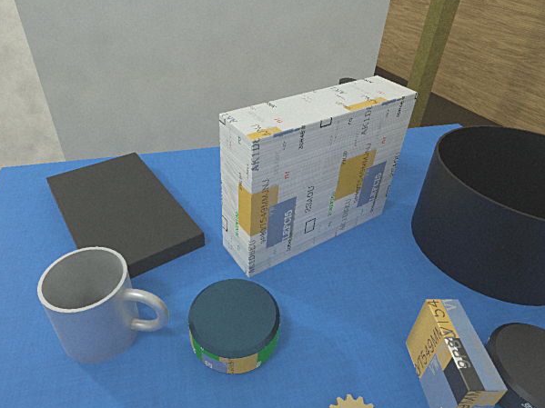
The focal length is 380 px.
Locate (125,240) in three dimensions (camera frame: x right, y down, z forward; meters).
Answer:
(-0.170, 0.042, 0.431)

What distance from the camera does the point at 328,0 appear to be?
2.950 feet

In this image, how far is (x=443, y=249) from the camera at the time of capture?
1.456 ft

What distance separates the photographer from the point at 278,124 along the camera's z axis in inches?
13.56

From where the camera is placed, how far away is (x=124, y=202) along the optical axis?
1.587 ft

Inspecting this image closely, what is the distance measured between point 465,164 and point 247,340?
1.298ft

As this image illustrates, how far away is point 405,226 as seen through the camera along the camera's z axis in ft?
1.690

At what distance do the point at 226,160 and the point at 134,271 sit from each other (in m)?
0.162

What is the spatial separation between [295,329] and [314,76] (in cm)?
78.9

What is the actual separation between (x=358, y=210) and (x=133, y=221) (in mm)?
281

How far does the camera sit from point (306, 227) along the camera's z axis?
1.443 ft

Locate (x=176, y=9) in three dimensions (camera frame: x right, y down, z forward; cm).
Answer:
(-21.5, -43.3, 81.8)

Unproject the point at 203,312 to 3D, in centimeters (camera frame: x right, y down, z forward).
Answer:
(-6.4, 9.9, 35.0)

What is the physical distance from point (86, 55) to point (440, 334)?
2.859 feet

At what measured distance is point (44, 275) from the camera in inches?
12.52

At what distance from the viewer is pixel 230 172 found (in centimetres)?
37.7

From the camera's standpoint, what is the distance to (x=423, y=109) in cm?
212.6

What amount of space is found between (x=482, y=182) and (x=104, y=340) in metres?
0.522
